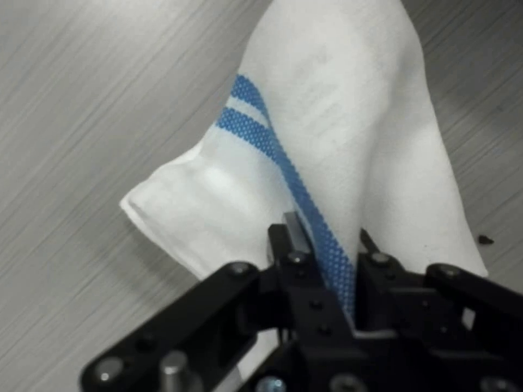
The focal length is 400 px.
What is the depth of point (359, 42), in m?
0.146
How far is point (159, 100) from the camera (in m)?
0.199
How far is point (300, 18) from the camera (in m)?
0.152
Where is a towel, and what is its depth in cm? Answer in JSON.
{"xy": [320, 147], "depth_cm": 14.7}
